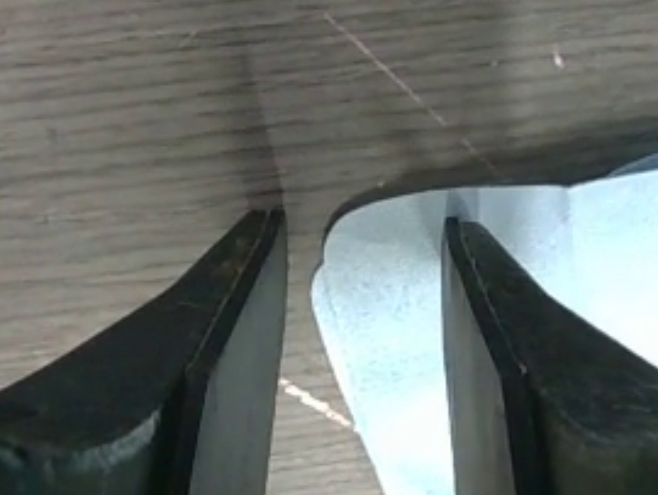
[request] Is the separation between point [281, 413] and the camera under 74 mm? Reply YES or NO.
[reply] NO
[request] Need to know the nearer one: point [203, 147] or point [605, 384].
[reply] Point [605, 384]
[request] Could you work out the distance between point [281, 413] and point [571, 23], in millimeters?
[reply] 86 mm
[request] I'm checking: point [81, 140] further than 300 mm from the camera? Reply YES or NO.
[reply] NO
